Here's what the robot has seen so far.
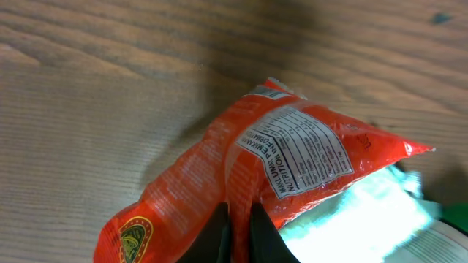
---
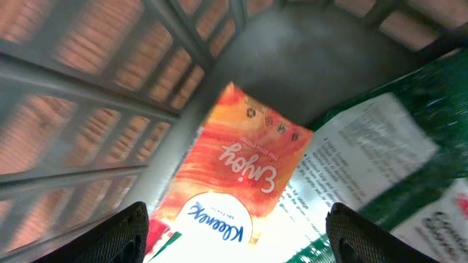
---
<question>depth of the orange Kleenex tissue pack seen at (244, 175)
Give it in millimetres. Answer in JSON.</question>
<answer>{"value_mm": 117}</answer>
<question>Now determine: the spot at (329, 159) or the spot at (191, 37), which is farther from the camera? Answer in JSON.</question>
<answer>{"value": "spot at (329, 159)"}</answer>
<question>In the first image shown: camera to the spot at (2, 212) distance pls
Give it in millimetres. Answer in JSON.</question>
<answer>{"value_mm": 192}</answer>
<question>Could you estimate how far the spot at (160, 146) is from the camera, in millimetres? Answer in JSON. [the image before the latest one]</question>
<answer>{"value_mm": 194}</answer>
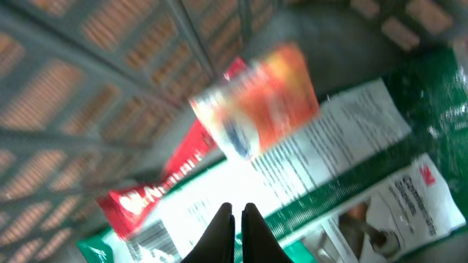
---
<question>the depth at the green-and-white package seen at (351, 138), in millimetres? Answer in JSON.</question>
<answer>{"value_mm": 174}</answer>
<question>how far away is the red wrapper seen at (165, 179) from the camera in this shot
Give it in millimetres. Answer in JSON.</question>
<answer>{"value_mm": 177}</answer>
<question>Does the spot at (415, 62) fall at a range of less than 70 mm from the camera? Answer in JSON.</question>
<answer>{"value": false}</answer>
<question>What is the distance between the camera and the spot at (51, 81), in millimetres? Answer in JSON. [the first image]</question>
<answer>{"value_mm": 183}</answer>
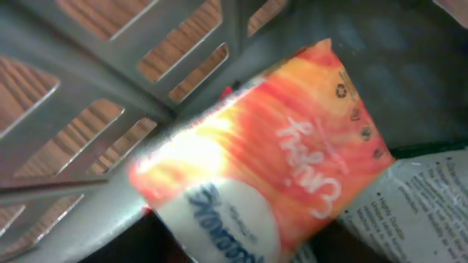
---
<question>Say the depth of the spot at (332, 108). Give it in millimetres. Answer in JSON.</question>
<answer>{"value_mm": 66}</answer>
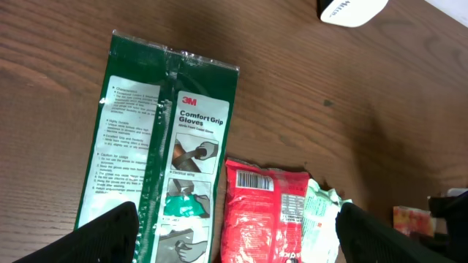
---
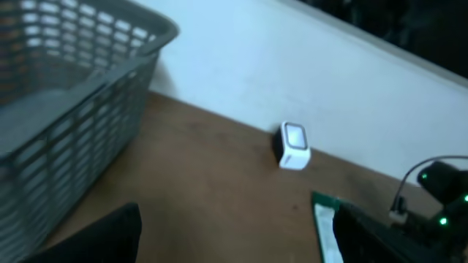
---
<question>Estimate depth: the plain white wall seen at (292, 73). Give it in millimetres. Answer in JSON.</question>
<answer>{"value_mm": 665}</answer>
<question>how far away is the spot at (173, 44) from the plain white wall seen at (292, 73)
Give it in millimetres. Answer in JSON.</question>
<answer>{"value_mm": 338}</answer>
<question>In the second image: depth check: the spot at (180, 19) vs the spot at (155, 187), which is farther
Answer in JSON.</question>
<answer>{"value": "spot at (155, 187)"}</answer>
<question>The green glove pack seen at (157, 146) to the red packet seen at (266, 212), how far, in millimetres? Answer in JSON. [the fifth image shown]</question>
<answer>{"value_mm": 137}</answer>
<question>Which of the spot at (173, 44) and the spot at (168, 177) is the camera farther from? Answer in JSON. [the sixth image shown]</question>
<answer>{"value": "spot at (173, 44)"}</answer>
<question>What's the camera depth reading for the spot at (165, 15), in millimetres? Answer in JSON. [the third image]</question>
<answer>{"value_mm": 88}</answer>
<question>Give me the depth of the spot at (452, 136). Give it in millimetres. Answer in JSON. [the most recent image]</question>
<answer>{"value_mm": 747}</answer>
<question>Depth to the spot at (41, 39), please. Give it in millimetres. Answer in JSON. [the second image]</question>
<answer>{"value_mm": 51}</answer>
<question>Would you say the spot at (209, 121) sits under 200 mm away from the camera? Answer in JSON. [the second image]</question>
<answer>{"value": true}</answer>
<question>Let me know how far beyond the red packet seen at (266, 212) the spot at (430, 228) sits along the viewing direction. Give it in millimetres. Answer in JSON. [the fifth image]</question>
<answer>{"value_mm": 71}</answer>
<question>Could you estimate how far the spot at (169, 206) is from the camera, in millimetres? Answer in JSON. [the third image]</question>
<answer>{"value_mm": 177}</answer>
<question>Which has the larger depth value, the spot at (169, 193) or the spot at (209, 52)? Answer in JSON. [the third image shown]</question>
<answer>{"value": "spot at (169, 193)"}</answer>
